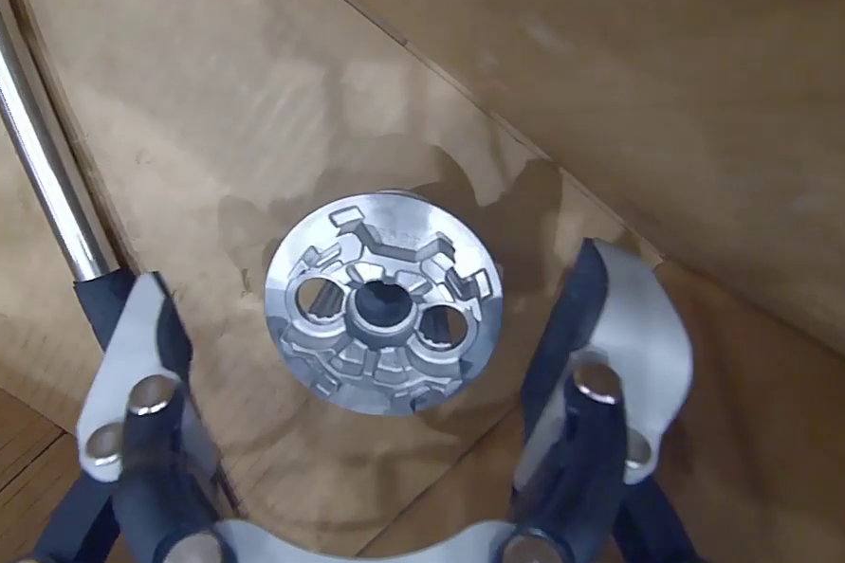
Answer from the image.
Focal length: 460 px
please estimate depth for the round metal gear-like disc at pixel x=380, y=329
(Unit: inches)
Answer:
About 4.3 inches.
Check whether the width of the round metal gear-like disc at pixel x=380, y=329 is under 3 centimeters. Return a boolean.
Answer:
False
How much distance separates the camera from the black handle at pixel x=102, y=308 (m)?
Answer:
About 0.168 meters.
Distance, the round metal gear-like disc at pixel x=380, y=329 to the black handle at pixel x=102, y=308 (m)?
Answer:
About 0.117 meters.
